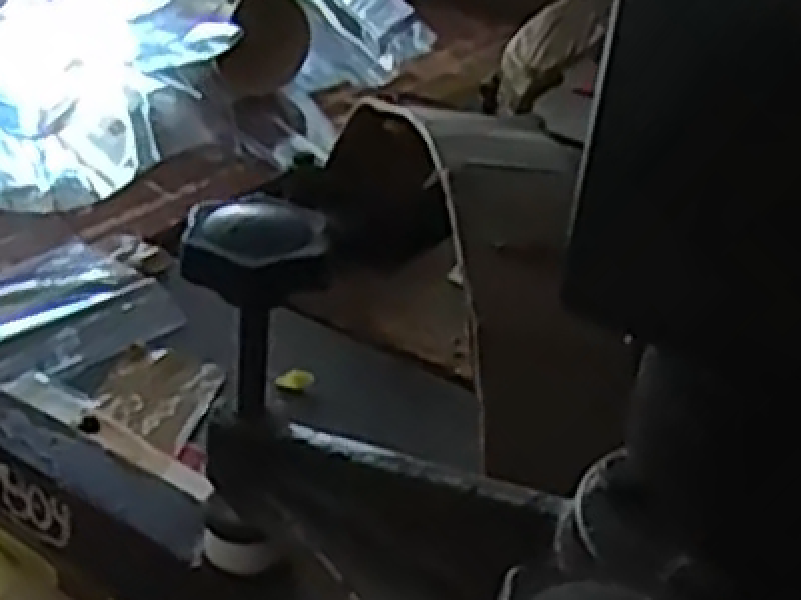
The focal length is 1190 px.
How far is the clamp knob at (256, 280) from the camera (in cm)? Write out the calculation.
Edge pixels: (254, 194), (254, 423)
Physical span ≈ 5.3 cm
Span in the image = 423 − 194 = 229 px
Distance = focal length × physical span ÷ span in the image = 1190 × 5.3 ÷ 229 = 27.5 cm
